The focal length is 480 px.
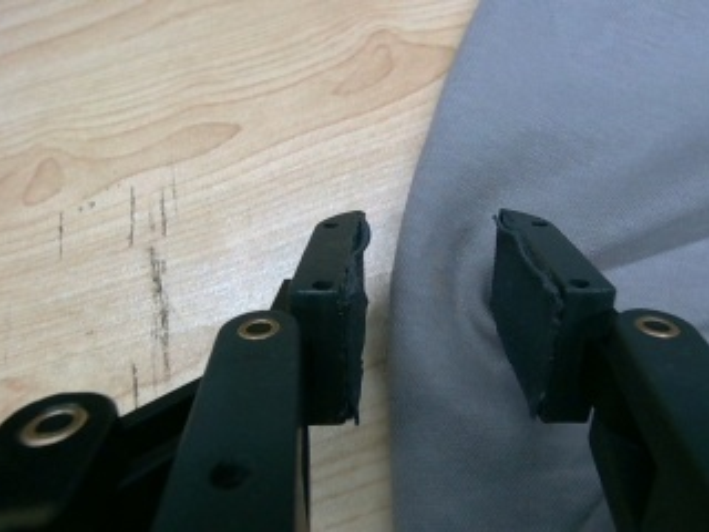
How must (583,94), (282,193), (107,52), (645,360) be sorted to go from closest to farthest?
(645,360) < (583,94) < (282,193) < (107,52)

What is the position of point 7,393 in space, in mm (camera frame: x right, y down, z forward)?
(-84, 31, 125)

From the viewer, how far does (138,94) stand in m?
0.154

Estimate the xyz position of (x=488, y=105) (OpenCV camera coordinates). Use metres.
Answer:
(0.032, -0.038, 0.112)

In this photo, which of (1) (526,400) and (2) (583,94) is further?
(2) (583,94)

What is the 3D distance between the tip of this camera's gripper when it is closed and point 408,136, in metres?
0.043

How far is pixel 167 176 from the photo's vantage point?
14.0cm

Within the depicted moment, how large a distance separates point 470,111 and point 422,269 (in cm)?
4.2

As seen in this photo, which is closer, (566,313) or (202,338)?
(566,313)

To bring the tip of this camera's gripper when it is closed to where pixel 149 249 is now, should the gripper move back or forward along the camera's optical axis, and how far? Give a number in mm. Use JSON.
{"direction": "forward", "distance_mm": 23}

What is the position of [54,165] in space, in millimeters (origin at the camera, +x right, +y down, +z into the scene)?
(-88, -30, 149)

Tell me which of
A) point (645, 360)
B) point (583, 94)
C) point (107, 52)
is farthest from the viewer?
point (107, 52)

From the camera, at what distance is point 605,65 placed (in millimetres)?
113

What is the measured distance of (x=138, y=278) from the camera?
5.12 inches

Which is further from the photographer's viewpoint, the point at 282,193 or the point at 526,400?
the point at 282,193

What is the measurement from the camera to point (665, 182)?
99mm

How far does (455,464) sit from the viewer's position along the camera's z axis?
8.6 centimetres

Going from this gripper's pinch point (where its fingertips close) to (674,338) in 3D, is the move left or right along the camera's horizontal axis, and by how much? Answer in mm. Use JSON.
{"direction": "right", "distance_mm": 26}

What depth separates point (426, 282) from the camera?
0.099 metres

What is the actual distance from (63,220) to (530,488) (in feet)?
0.449

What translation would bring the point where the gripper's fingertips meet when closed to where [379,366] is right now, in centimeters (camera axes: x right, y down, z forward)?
(-1.5, 1.9, -1.2)

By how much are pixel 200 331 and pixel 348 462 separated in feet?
0.158

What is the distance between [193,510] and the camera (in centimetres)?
4.7

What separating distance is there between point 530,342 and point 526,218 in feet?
0.089

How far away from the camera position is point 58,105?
6.22 inches

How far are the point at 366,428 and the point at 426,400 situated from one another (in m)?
0.020

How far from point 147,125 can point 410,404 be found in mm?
115
